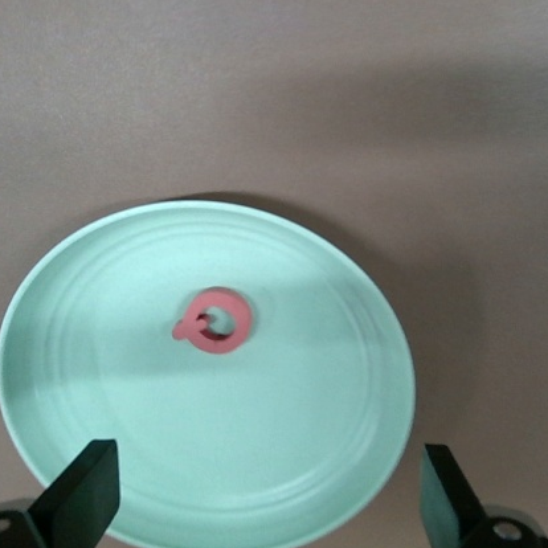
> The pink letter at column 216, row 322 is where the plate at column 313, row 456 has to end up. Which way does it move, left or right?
left
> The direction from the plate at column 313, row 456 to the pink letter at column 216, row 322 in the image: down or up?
up
